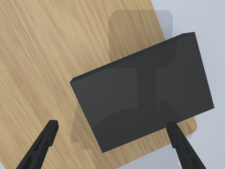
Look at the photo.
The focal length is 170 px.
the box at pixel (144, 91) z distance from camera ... 16.3 cm
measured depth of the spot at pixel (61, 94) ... 18.2 cm
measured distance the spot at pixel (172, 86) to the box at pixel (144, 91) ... 2.7 cm
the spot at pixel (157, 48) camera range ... 15.5 cm
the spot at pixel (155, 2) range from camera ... 17.2 cm
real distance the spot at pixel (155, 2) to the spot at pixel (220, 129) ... 16.6 cm
